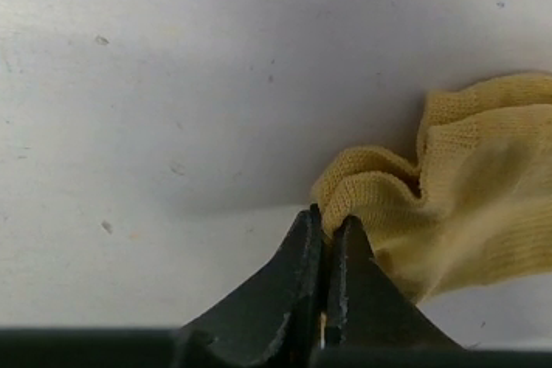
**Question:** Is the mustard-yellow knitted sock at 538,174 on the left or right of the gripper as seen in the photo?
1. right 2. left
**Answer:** 1.

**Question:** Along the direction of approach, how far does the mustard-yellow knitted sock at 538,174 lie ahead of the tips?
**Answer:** 16 mm.

